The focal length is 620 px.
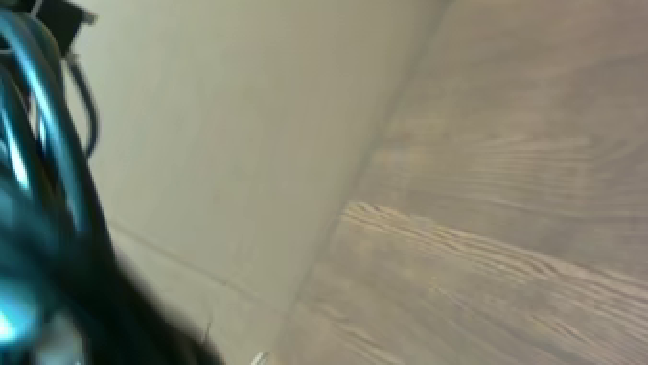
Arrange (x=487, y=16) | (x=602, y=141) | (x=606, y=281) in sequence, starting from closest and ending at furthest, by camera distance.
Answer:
(x=606, y=281) < (x=602, y=141) < (x=487, y=16)

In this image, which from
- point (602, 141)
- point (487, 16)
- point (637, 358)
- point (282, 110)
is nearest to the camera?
point (637, 358)

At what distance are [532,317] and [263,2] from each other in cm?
64.6

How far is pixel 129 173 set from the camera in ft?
3.11

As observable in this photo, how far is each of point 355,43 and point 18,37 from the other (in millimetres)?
965

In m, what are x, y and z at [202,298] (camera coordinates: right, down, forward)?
(-0.200, 0.189, 1.002)

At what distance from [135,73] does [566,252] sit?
65.6cm

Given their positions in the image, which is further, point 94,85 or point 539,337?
point 94,85

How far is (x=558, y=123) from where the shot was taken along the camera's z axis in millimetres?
687

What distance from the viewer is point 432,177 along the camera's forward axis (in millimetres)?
857

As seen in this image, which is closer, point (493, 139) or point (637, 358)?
point (637, 358)

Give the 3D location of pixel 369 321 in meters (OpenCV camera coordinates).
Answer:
(0.053, 0.175, 0.811)

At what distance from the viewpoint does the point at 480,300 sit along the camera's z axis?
25.72 inches

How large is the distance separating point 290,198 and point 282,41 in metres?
0.26

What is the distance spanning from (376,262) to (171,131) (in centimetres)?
37.4

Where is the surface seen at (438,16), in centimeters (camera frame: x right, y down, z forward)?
(18.8, -28.2, 109.8)

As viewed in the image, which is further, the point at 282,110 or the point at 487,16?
the point at 282,110

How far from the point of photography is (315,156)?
41.25 inches

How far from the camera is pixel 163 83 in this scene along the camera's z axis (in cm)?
95.6

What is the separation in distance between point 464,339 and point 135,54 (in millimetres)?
628

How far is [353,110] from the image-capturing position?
106.5 centimetres

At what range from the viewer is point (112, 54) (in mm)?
926

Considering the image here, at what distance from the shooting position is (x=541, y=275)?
60.1 centimetres
